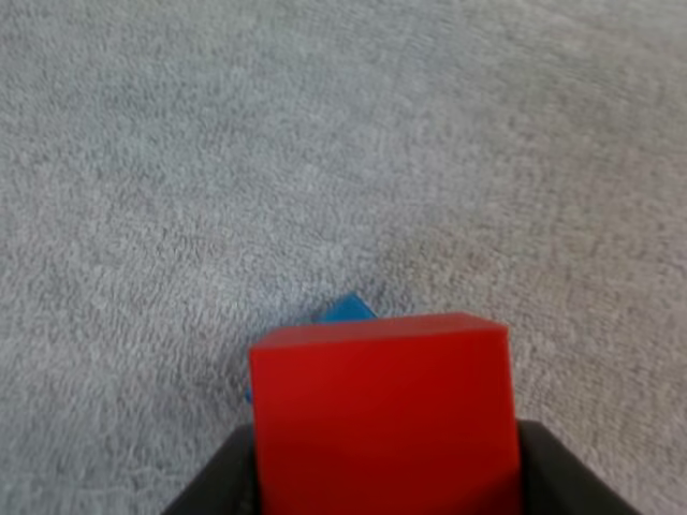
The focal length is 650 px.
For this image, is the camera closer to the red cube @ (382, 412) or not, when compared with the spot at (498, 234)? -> yep
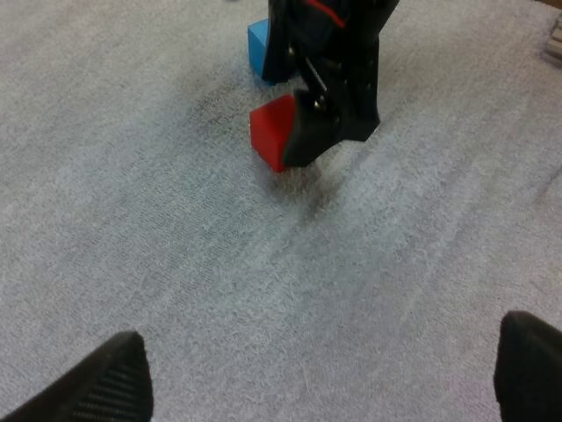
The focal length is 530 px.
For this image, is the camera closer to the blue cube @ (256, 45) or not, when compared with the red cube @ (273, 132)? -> nope
